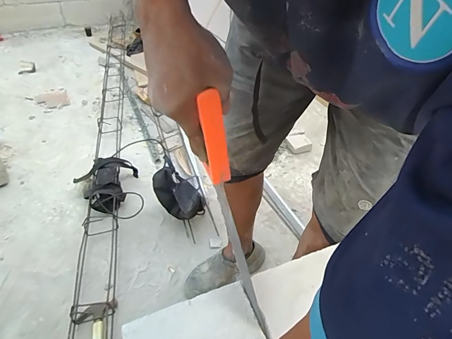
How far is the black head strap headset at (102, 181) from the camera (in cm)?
118.7
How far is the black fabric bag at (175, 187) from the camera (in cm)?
106.9
